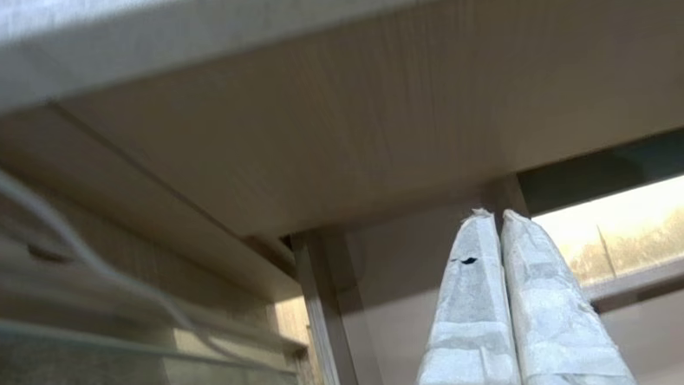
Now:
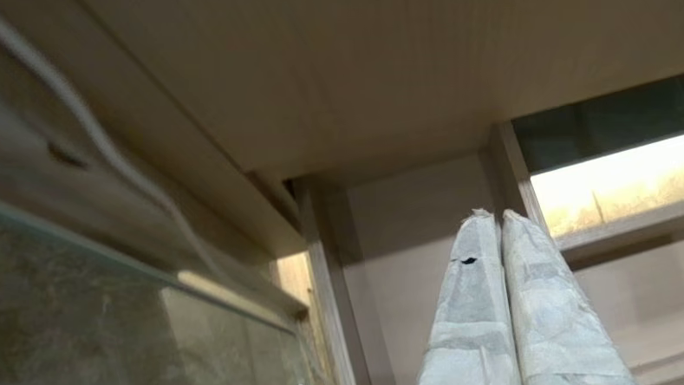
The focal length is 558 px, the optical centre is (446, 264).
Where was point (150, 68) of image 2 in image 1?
[136, 160]
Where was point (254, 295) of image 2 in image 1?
[249, 341]
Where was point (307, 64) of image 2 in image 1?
[302, 145]
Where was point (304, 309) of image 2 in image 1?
[303, 347]
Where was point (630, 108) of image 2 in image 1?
[636, 147]
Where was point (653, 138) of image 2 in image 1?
[659, 177]
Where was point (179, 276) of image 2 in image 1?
[172, 344]
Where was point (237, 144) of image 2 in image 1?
[231, 215]
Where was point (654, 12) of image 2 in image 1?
[665, 78]
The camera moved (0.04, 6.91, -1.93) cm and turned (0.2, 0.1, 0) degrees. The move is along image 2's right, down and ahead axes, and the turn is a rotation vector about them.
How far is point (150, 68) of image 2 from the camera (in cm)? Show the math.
In image 1: (136, 160)
Lens distortion: small
With the camera's turn undone = (136, 160) rotated by (-0.2, -0.1, 0) degrees = (135, 162)
Disparity in y = 162 - 68 = 94 px
Pixels from centre = 162 - 264 = -102 px
Depth = (focal length × move down - pixels from centre × move ahead) / disparity = (558 × 6.91 - (-102) × (-1.93)) / 94 = (3855.78 - 196.86) / 94 = 3658.92 / 94 = 38.9 cm
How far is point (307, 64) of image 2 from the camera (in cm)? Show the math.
In image 1: (302, 145)
Lens distortion: small
With the camera's turn undone = (302, 145) rotated by (-0.2, -0.1, 0) degrees = (301, 147)
Disparity in y = 147 - 64 = 83 px
Pixels from centre = 147 - 264 = -117 px
Depth = (focal length × move down - pixels from centre × move ahead) / disparity = (558 × 6.91 - (-117) × (-1.93)) / 83 = (3855.78 - 225.81) / 83 = 3629.97 / 83 = 43.7 cm
